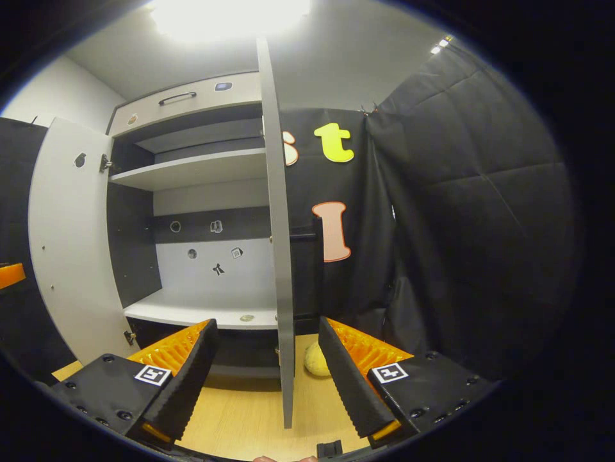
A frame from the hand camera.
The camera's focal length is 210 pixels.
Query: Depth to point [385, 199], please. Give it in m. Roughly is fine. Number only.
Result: 1.04
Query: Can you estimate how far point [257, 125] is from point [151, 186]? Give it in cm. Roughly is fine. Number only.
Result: 41
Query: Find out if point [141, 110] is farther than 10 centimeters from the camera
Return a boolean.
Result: true
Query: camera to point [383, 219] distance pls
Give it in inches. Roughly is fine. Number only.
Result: 41
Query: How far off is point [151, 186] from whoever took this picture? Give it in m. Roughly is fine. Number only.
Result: 0.50
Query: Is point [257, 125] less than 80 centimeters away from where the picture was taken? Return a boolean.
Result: true
